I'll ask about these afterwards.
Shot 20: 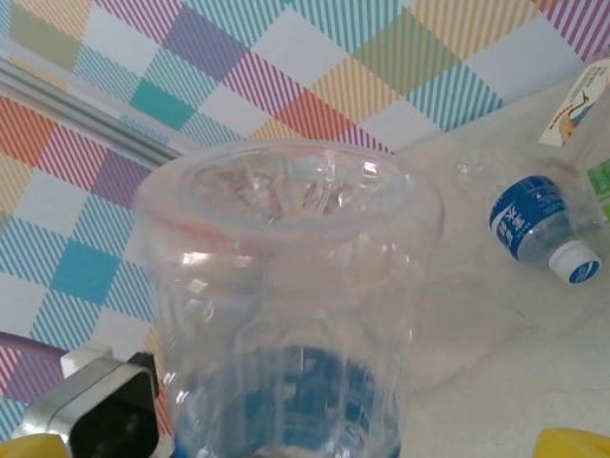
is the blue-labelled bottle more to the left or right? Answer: Right
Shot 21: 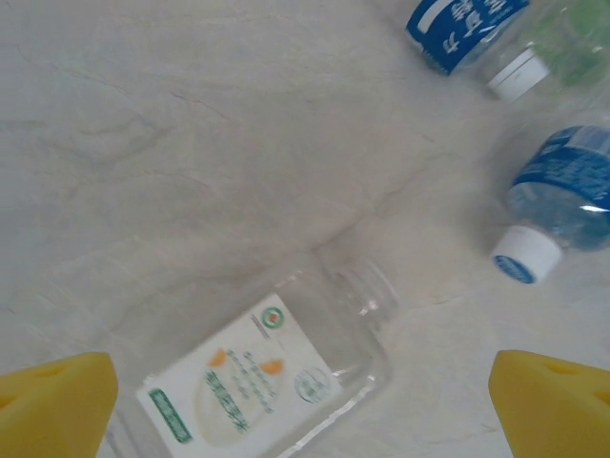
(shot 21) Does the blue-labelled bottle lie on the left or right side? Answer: Right
